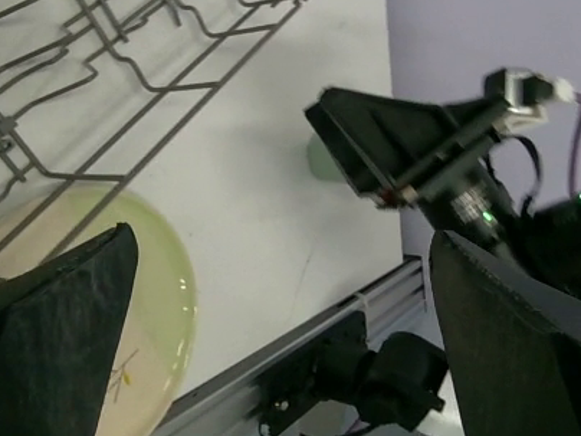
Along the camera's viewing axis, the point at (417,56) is 80cm out.
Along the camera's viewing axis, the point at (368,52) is 73cm out.
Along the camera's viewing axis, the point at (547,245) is 38cm out.
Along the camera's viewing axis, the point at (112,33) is 42cm out.
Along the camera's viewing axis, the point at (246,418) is 57cm out.
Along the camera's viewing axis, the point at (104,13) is 41cm out.
